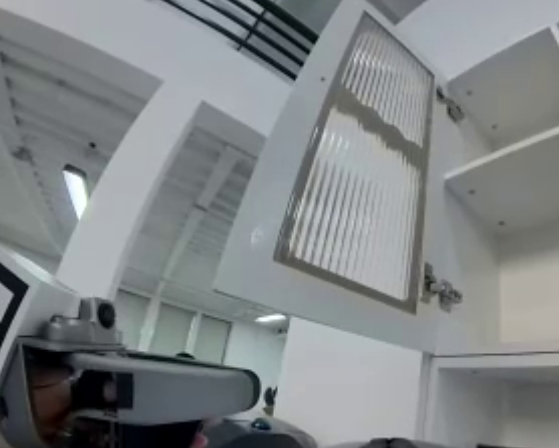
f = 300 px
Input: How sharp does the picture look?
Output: Somewhat soft and low-resolution.
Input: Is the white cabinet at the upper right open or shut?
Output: Its door is swung open, showing the shelves inside.
Input: Which is more close to camera, the spot at [326, 139] or the spot at [431, 95]?
Output: The spot at [326, 139]
Input: Compute the depth of the door seen at [354, 165] in camera coordinates. (in inches) A rough figure will do.
Output: 16 inches
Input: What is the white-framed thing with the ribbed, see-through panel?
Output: It is a cabinet door with a ribbed glass panel.
